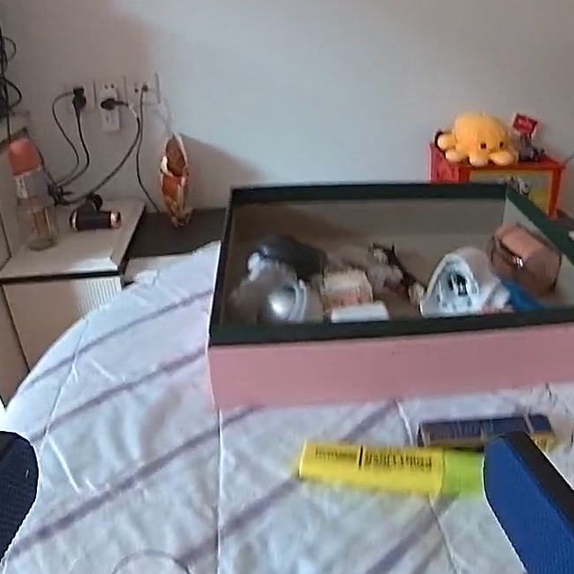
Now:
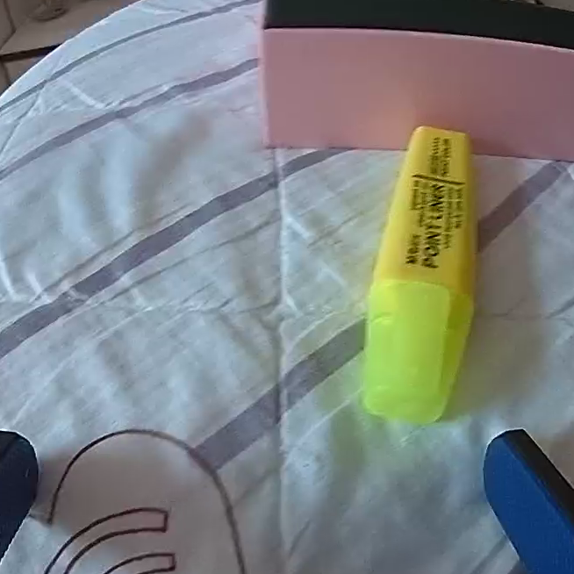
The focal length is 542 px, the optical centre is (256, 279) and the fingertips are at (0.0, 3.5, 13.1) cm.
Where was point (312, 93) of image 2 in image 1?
[238, 380]
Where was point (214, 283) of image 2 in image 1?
[184, 487]
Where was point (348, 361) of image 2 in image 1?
[251, 520]
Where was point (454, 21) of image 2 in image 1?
[325, 333]
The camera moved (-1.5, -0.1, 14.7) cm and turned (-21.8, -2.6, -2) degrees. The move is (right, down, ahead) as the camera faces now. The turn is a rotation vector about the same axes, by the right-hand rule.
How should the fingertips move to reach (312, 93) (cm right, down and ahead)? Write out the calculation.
Match in image 1: (238, 380)
Lens distortion: too large to triangulate
Depth ≈ 17.0 cm
Right of the camera ≈ 1.8 cm
Down from the camera ≈ -6.1 cm
Offset = (right, down, depth) - fingertips = (1.8, -6.1, 17.0) - (0.0, 3.5, 13.1) = (1.8, -9.6, 3.9) cm
If I closed now, would that point be between the fingertips? no
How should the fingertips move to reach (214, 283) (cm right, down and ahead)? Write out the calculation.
Match in image 1: (184, 487)
Lens distortion: too large to triangulate
Depth ≈ 14.4 cm
Right of the camera = (x - centre x) × depth / focal length = (214 - 256) × 14.4 / 542 = -1.1 cm
Down from the camera = (y - centre y) × depth / focal length = (283 - 279) × 14.4 / 542 = 0.1 cm
Offset = (right, down, depth) - fingertips = (-1.1, 0.1, 14.4) - (0.0, 3.5, 13.1) = (-1.1, -3.4, 1.3) cm
If I closed now, would that point be between the fingertips? no
